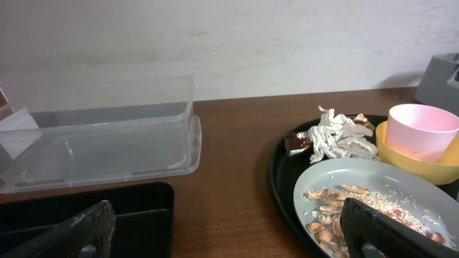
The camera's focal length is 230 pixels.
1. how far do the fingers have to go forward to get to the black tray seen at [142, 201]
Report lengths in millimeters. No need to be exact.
162 millimeters.
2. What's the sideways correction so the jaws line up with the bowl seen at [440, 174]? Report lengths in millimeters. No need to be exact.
Right: 276 millimeters.
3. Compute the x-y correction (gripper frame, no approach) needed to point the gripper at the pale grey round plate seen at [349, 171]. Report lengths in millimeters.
Right: 178 millimeters, then down: 135 millimeters.
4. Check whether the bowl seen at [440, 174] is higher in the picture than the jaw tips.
Yes.
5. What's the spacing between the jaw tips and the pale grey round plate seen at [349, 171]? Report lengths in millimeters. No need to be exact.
308 millimeters.
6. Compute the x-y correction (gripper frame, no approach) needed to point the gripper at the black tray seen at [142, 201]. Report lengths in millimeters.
Left: 115 millimeters, then down: 148 millimeters.
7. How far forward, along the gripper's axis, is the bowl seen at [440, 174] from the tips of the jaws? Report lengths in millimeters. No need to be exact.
175 millimeters.
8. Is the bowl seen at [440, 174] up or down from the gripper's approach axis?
Down.
